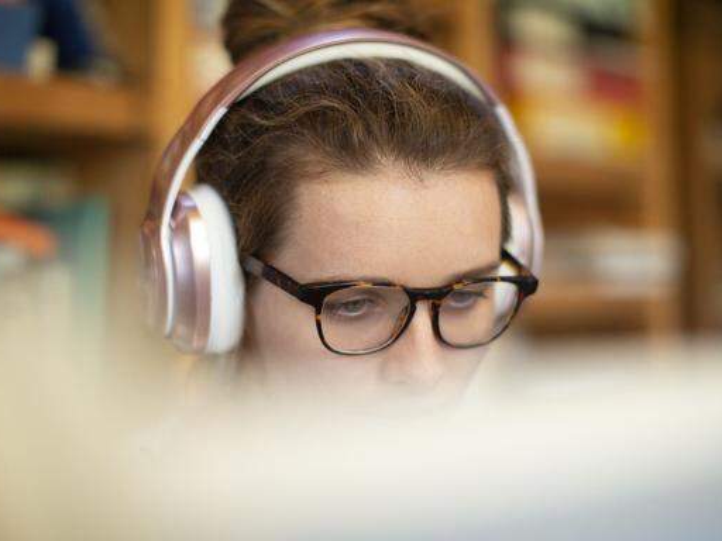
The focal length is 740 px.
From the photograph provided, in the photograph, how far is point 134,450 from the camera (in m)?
0.20

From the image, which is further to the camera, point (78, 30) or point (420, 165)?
point (78, 30)

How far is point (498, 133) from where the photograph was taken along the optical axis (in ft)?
1.21

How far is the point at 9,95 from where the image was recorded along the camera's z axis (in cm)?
96

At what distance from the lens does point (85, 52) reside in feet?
3.23

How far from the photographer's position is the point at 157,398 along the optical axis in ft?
1.74

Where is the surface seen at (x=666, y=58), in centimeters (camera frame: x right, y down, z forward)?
(90, -63, 217)

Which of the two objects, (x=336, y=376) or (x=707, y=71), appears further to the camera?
(x=707, y=71)

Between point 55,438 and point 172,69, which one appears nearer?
point 55,438

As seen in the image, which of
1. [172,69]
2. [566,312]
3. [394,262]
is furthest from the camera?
[566,312]

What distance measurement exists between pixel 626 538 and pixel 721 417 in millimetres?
87

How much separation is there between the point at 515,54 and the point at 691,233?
1035mm

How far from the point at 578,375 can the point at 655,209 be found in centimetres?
59

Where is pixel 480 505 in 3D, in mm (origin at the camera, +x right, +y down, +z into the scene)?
(32, 64, 200)

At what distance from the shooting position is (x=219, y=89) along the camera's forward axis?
34 cm

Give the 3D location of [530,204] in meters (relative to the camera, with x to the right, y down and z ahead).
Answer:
(0.09, -0.03, 0.38)

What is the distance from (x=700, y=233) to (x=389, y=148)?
222cm

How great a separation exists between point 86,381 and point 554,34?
5.67ft

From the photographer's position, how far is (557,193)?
1.98 metres

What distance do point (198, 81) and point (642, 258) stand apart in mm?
1241

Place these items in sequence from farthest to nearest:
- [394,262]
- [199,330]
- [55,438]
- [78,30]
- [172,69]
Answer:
1. [172,69]
2. [78,30]
3. [199,330]
4. [394,262]
5. [55,438]

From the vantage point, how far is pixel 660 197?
2.08 m

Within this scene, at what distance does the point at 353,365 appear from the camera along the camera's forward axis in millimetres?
322
